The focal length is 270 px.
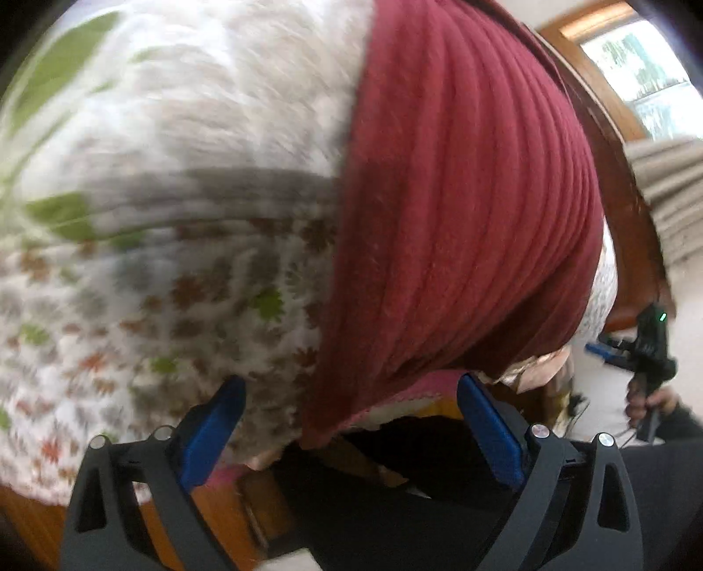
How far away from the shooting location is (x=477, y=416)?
0.303 feet

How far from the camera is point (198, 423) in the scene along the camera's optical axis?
73 millimetres

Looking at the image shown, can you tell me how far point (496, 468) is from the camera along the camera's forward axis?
0.227 ft

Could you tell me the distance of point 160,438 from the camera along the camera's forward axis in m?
0.06

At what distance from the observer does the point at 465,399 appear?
103 millimetres

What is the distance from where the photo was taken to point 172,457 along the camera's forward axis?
5.7cm

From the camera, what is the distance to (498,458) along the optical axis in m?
0.07

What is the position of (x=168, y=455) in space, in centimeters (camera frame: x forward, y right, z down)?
(5.6, -5.4, 4.6)

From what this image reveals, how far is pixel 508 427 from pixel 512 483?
0.072ft

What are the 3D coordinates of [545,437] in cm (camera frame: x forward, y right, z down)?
(6.2, 6.3, 4.4)

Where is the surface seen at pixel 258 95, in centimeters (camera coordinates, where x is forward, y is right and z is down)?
(6.6, -3.1, -6.8)

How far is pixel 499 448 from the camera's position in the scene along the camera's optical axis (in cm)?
7.2

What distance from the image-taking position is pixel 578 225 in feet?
0.49
